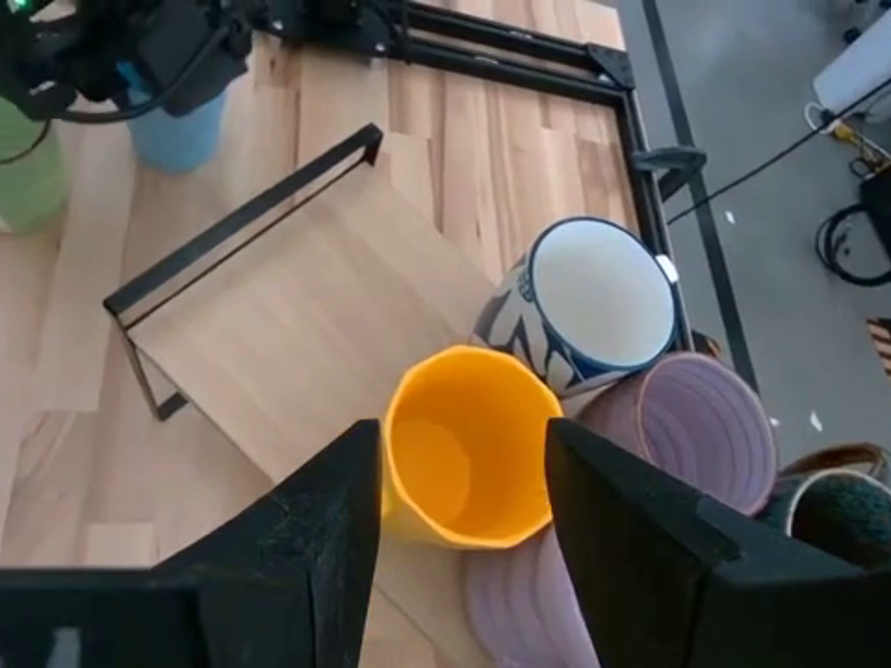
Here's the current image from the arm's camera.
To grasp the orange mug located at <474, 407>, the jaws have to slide right.
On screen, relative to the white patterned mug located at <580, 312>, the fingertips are lower.
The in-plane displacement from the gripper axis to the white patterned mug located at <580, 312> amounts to 0.07 m right and 0.04 m down.
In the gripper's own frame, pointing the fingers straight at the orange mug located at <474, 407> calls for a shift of 0.02 m right and 0.09 m down.
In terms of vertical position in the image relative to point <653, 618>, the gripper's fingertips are further up.
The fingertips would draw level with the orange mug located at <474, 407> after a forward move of 0.19 m.
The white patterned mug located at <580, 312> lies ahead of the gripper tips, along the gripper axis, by 0.19 m.
